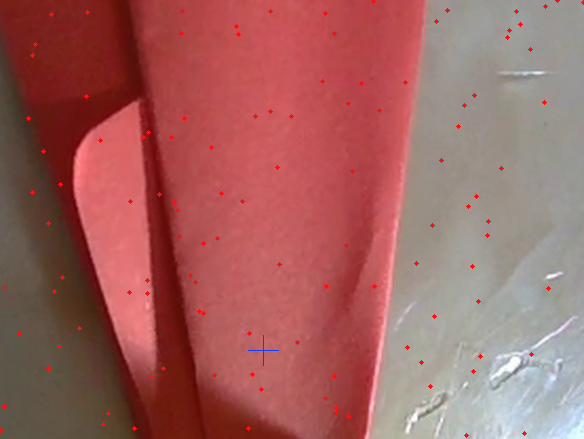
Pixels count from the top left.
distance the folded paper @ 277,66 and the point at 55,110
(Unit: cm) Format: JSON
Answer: {"answer_cm": 2.1}
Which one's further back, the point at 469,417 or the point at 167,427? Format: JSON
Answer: {"answer": "point at 469,417"}
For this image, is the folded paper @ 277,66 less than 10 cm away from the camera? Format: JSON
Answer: {"answer": true}
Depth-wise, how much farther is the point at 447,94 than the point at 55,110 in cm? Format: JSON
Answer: {"answer_cm": 3.1}
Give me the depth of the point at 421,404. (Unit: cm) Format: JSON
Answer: {"answer_cm": 10.3}
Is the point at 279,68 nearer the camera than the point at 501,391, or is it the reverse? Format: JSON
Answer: {"answer": "point at 279,68"}
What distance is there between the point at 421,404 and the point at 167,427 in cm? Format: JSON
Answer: {"answer_cm": 3.9}
